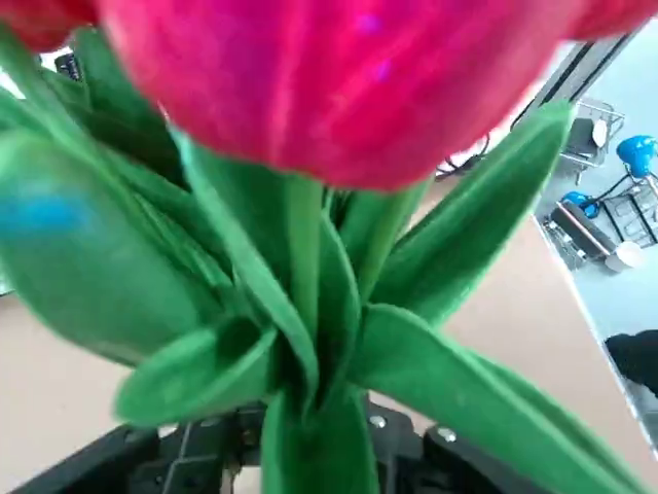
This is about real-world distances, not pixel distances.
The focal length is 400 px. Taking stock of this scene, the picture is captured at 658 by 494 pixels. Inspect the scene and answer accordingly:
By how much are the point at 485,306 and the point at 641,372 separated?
102.8 cm

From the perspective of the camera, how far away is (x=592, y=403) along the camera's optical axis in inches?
25.00

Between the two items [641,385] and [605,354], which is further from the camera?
[641,385]

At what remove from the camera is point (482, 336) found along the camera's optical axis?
2.191 feet

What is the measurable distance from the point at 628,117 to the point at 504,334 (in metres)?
1.641

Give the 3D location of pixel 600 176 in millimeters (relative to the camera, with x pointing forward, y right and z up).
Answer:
(1756, 1197, 333)

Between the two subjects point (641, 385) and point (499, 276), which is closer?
point (499, 276)

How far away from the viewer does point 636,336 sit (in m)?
1.378

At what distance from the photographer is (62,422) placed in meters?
0.597

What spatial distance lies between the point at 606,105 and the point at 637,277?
2.541ft

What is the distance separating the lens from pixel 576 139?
1756mm

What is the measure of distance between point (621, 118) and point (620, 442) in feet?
5.456

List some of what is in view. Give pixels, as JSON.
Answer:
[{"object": "red bloom", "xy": [339, 81]}]

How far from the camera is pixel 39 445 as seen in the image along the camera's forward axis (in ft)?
1.923

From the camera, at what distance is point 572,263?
1640 millimetres

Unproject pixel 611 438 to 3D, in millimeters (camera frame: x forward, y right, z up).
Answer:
(615, 435, -293)

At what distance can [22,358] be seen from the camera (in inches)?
24.72
